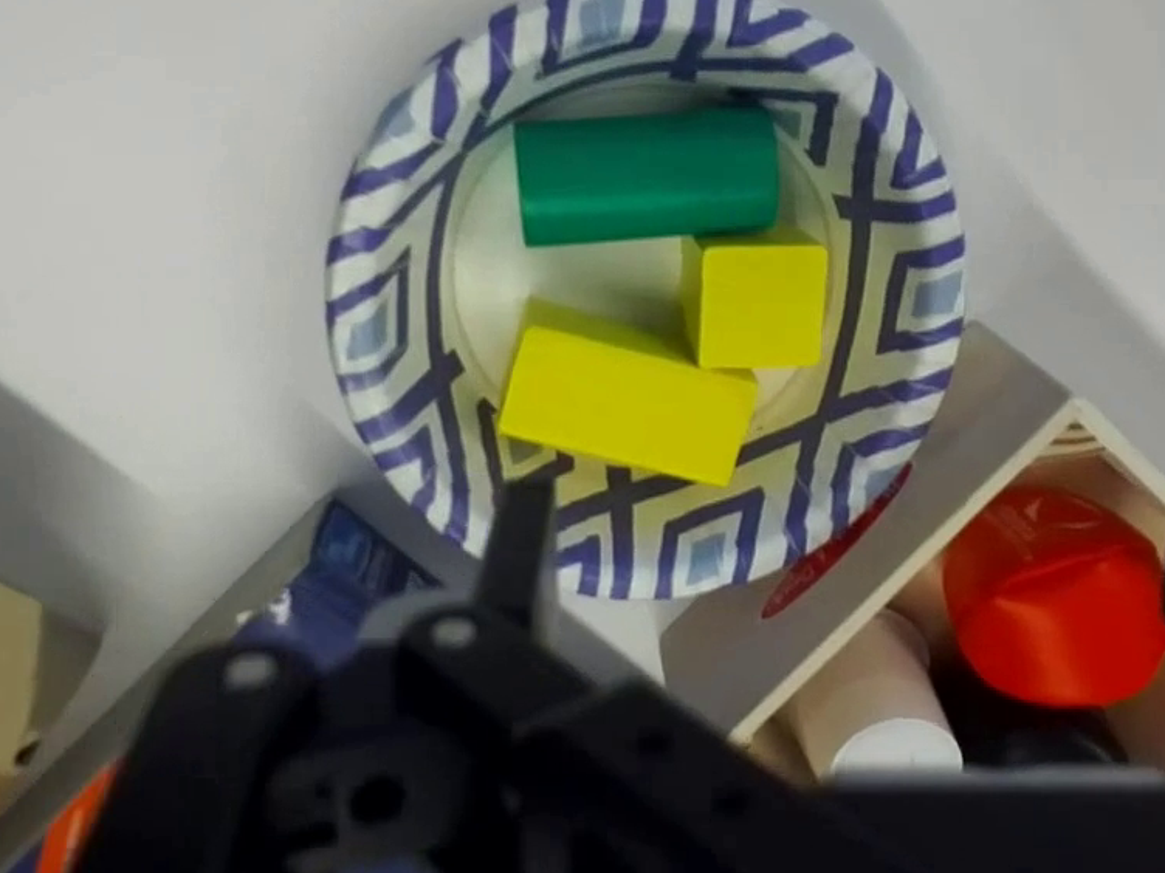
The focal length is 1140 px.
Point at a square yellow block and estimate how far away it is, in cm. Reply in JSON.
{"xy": [761, 304], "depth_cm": 27.6}
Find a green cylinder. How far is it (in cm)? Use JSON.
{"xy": [648, 177], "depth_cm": 26.2}
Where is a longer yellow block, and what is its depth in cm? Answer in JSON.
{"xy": [629, 401], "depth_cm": 28.4}
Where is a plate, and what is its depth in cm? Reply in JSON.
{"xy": [375, 313], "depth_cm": 24.8}
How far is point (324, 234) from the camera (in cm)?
28.9
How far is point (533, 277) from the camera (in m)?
0.291
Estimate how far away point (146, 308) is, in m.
0.291
